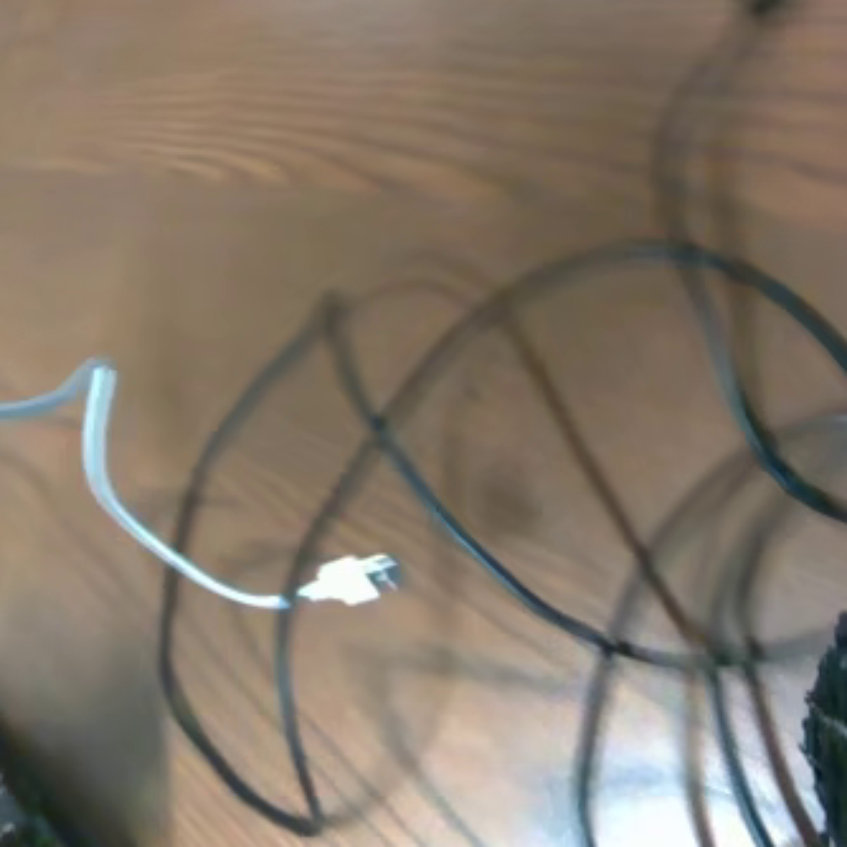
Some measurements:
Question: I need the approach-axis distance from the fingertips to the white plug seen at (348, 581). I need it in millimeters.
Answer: 242 mm

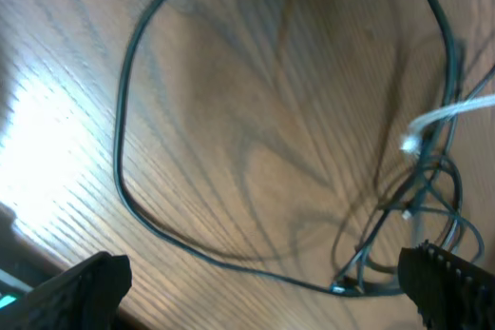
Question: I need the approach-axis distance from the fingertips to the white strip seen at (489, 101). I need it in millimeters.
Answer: 232 mm

